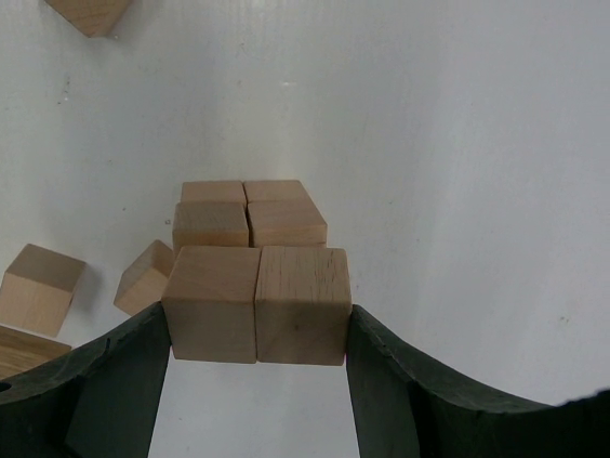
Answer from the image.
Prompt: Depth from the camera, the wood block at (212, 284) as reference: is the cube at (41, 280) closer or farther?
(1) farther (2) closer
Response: 1

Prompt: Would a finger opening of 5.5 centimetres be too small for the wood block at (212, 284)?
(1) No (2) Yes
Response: 1

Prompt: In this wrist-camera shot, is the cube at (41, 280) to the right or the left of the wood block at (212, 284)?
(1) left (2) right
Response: 1

